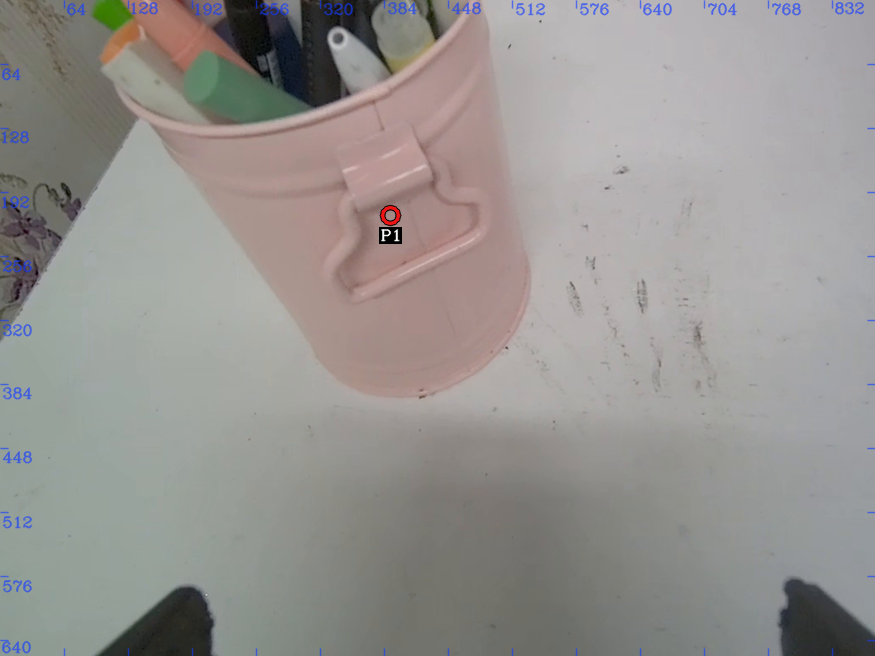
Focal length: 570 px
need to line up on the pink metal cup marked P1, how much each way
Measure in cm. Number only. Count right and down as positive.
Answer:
[-2.8, -4.1]
